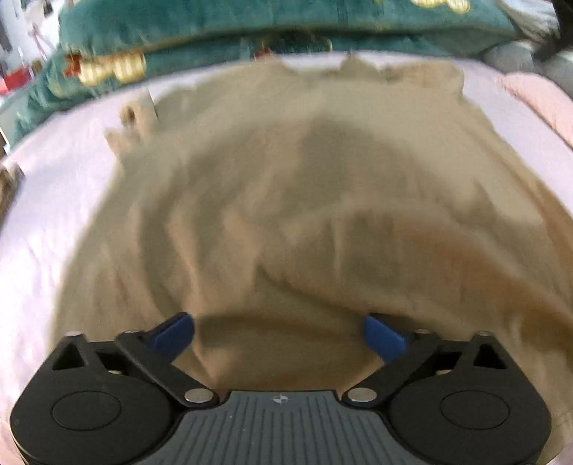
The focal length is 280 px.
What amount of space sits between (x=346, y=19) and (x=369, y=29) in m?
0.068

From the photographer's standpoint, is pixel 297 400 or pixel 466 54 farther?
pixel 466 54

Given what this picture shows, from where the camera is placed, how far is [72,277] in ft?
0.613

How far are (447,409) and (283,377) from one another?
0.331 feet

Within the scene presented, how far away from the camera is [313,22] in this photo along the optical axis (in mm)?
475

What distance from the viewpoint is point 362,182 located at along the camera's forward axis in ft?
0.719

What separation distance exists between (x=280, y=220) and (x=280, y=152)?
3.65 inches

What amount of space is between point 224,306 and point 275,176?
124 millimetres

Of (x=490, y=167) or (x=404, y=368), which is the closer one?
(x=404, y=368)

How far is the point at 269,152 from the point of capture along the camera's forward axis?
25.7 cm

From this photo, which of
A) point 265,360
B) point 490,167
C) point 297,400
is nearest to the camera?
point 297,400

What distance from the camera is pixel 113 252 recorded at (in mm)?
200

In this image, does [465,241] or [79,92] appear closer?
[465,241]

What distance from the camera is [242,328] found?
5.89 inches

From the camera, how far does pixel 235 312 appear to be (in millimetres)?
153

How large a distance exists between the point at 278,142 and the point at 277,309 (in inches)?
6.91

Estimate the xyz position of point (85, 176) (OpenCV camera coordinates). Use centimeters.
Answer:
(-27.2, -8.2, 30.0)

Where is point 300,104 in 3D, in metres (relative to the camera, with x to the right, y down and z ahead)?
(0.017, -0.159, 0.317)

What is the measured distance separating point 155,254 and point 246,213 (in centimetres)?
7.5

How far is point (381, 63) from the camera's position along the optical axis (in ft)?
1.565

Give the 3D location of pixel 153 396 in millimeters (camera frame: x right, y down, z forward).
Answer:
(-33, 40, 54)

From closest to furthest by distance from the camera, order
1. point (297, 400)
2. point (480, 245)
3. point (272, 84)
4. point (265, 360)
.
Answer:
point (297, 400) → point (265, 360) → point (480, 245) → point (272, 84)

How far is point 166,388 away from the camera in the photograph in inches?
2.35
